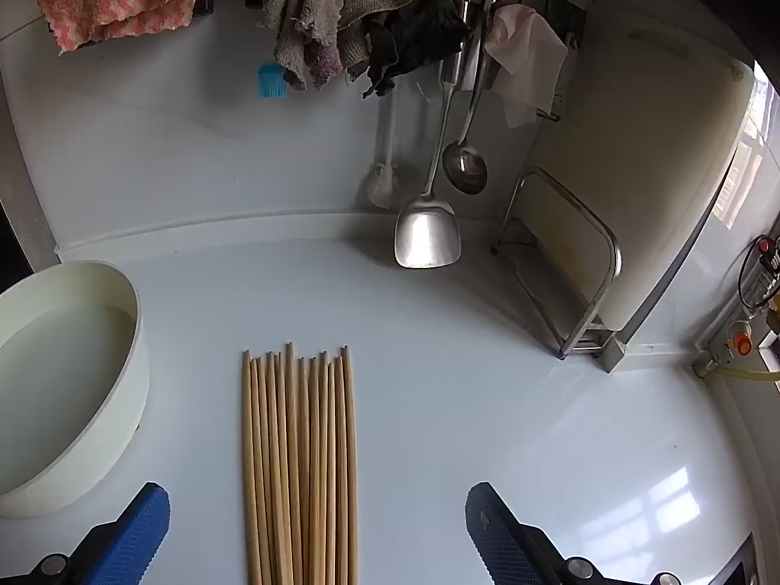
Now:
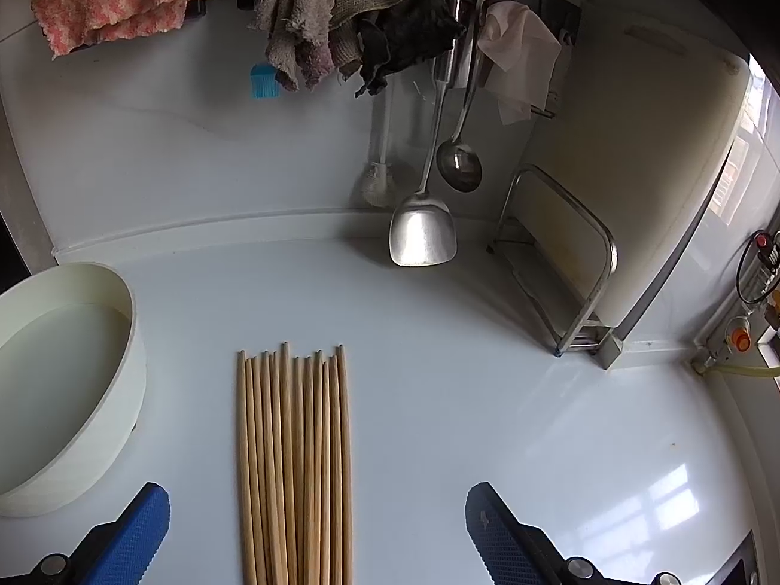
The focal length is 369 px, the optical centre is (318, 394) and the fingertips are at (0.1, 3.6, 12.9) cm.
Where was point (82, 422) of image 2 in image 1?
[84, 423]
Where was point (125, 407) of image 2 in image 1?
[127, 408]
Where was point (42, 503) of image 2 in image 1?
[43, 504]
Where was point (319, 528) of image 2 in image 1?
[324, 530]
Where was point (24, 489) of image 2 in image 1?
[25, 490]
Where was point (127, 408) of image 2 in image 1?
[130, 409]
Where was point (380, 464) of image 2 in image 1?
[388, 464]
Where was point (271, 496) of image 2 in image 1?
[276, 497]
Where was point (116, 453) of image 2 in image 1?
[118, 455]
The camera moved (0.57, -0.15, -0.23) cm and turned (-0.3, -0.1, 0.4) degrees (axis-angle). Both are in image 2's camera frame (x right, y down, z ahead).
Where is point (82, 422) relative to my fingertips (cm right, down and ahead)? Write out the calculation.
Match in image 1: (84, 423)
Lens distortion: too large to triangulate
Depth by eye ≈ 28.7 cm
Right of the camera ≈ -21.6 cm
Down from the camera ≈ 2.5 cm
From the fingertips = (right, down, depth) − fingertips = (-21.6, 2.5, 28.7) − (0.1, 3.6, 12.9) = (-21.7, -1.1, 15.8) cm
Between the fingers? no
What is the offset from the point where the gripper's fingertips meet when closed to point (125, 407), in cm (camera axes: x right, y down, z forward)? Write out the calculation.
Match in image 1: (127, 408)
Lens distortion: too large to triangulate
Depth by eye ≈ 27.3 cm
Right of the camera ≈ -15.8 cm
Down from the camera ≈ 1.0 cm
From the fingertips = (right, down, depth) − fingertips = (-15.8, 1.0, 27.3) − (0.1, 3.6, 12.9) = (-15.9, -2.6, 14.4) cm
Between the fingers? no
